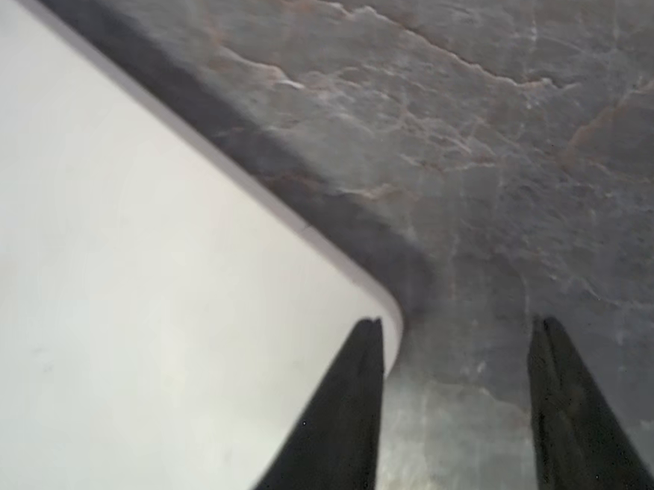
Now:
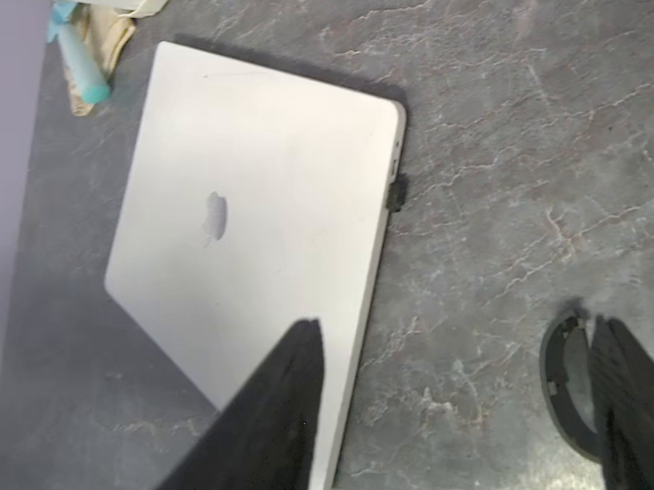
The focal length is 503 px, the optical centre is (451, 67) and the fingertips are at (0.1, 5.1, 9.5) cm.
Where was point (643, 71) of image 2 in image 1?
out of view
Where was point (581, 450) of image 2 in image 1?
out of view
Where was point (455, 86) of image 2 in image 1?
[542, 322]
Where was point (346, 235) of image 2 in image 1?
out of view
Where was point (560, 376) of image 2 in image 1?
out of view
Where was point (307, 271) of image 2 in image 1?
out of view
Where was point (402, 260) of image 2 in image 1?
out of view
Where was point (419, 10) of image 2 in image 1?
[504, 89]
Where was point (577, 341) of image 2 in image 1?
out of view
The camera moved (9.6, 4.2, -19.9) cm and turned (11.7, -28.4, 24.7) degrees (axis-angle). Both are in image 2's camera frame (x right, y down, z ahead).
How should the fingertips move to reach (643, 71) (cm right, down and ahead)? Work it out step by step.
Match in image 1: out of view, so can't triangulate
Depth by eye ≈ 22.2 cm
Right of the camera = (x - centre x) * depth / focal length = (643 - 451) * 22.2 / 503 = 8.5 cm
Down from the camera = (y - centre y) * depth / focal length = (71 - 67) * 22.2 / 503 = 0.2 cm
Offset = (right, down, depth) - fingertips = (8.5, 0.2, 22.2) - (0.1, 5.1, 9.5) = (8.4, -4.9, 12.7) cm
Between the fingers? no
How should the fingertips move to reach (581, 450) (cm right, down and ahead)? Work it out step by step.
Match in image 1: out of view, so can't triangulate
Depth by eye ≈ 20.9 cm
Right of the camera ≈ 5.4 cm
Down from the camera ≈ 14.9 cm
Offset = (right, down, depth) - fingertips = (5.4, 14.9, 20.9) - (0.1, 5.1, 9.5) = (5.3, 9.8, 11.4) cm
Between the fingers? no
